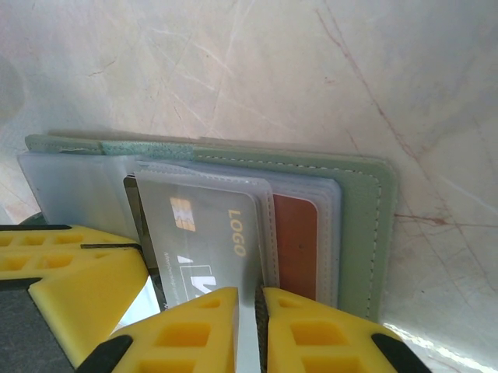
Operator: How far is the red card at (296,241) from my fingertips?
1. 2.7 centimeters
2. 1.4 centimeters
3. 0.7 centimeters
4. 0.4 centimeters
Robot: 1
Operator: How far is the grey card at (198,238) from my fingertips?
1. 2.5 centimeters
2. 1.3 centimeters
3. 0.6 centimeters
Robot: 1
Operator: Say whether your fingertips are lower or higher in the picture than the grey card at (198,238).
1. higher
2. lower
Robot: 2
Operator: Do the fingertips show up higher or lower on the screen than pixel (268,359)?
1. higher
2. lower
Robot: 1
